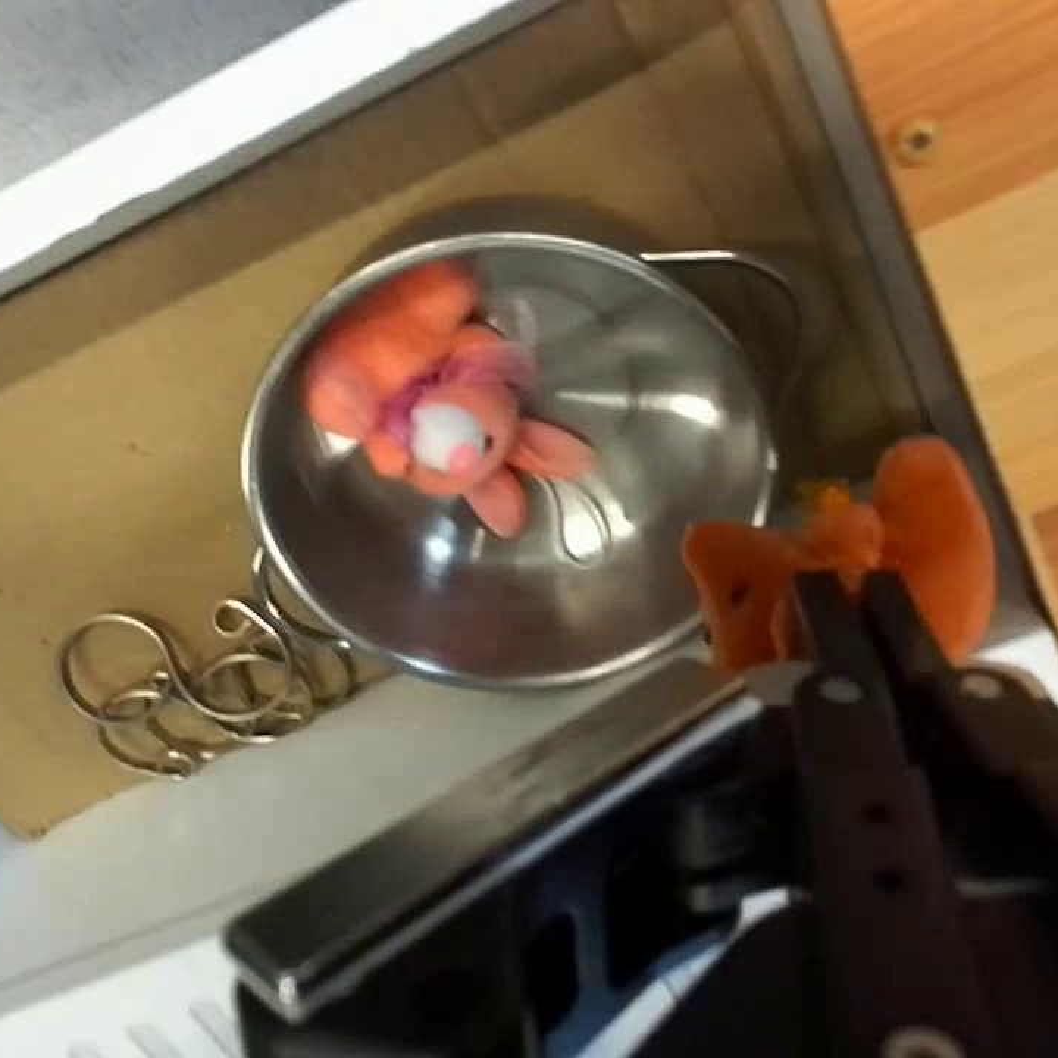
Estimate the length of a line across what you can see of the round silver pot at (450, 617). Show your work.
Actual span ≈ 12.1 cm
Edges: (243, 459), (778, 459)
Span in the image = 778 − 243 = 535 px
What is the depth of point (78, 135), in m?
0.70
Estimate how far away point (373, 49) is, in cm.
18.3
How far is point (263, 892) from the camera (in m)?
0.26
